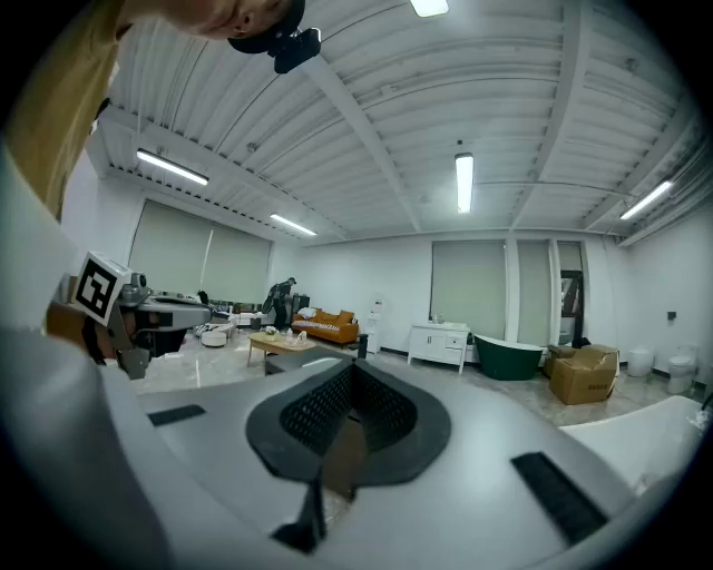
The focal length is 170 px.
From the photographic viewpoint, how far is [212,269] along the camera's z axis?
11.604 feet

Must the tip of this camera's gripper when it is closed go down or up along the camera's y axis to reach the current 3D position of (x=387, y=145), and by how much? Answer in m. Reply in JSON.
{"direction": "up", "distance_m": 1.587}

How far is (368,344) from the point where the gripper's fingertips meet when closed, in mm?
3664

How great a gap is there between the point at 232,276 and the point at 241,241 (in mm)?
1016

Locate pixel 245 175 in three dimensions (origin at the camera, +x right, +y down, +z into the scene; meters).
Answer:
(-1.680, -1.601, 2.069)

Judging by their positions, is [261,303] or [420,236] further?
[261,303]

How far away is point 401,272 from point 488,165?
2.600 m

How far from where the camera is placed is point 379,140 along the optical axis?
151.9 centimetres

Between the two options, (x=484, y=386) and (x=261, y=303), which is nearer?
(x=484, y=386)

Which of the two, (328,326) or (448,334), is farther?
(328,326)

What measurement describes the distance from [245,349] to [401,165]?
3860 mm

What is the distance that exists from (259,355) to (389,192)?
3.453 meters

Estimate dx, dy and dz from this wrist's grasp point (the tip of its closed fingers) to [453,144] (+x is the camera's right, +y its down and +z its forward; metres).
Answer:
(1.088, -1.546, 1.292)

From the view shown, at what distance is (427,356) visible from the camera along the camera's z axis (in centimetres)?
269.5

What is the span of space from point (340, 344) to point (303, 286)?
2367 mm

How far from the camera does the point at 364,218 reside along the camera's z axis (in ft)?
11.554

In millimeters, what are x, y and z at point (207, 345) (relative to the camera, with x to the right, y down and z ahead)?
(-2623, 1173, 2315)

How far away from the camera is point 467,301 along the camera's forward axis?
2987mm

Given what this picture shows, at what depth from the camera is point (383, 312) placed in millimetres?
3761

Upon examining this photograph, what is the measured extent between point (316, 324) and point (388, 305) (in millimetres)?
1769

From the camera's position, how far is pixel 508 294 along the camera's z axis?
251.8 cm

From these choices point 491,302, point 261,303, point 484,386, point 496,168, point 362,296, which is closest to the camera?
point 496,168

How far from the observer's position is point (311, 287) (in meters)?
5.028

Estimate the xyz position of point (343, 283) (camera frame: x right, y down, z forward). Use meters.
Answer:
(-0.315, 0.093, 4.450)

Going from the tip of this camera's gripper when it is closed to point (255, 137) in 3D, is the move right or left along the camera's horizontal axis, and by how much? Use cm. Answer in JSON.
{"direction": "left", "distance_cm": 118.6}

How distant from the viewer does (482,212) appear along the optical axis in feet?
8.308

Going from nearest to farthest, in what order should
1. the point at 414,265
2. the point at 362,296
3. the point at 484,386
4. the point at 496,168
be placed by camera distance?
the point at 496,168, the point at 484,386, the point at 414,265, the point at 362,296
